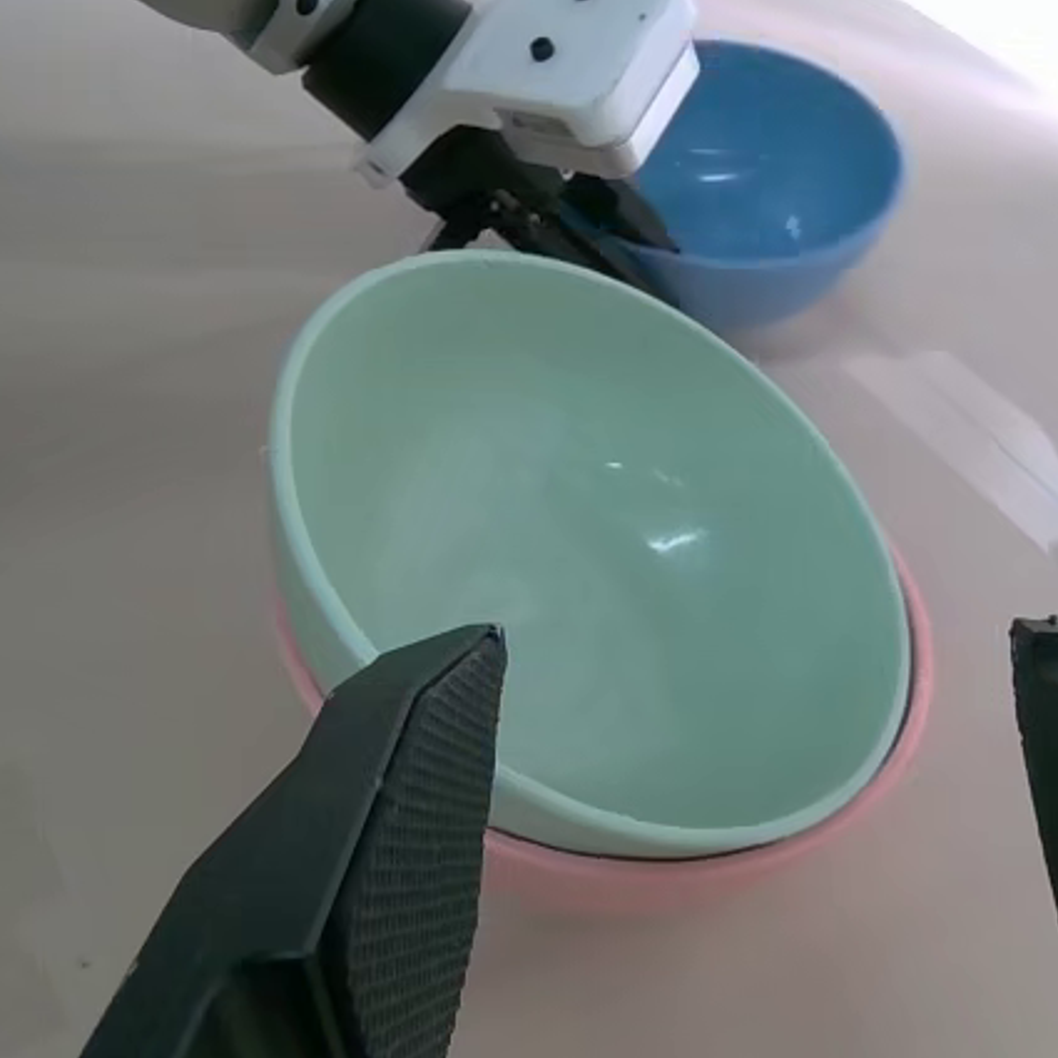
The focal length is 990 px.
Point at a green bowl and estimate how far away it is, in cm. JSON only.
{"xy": [516, 446], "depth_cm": 24.1}
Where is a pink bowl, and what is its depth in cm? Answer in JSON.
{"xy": [561, 882], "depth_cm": 15.9}
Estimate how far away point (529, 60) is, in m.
0.246
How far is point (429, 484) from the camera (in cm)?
22.5
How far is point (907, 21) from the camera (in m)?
0.732
